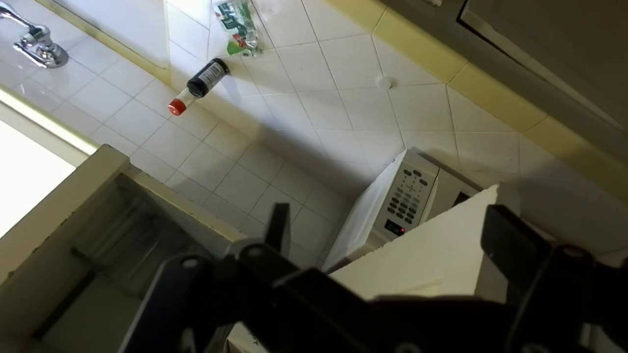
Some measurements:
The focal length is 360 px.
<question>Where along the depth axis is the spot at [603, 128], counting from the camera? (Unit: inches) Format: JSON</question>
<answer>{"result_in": 23.5}</answer>
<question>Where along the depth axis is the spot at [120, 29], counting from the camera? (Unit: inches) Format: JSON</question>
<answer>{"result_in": 38.2}</answer>
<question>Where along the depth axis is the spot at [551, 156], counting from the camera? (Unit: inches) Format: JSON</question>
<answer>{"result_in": 24.7}</answer>
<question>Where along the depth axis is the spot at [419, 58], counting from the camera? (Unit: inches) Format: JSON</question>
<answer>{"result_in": 23.4}</answer>
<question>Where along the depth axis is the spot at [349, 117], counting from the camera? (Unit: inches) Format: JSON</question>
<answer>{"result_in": 31.0}</answer>
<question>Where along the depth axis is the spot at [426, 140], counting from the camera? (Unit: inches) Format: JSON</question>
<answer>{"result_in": 28.8}</answer>
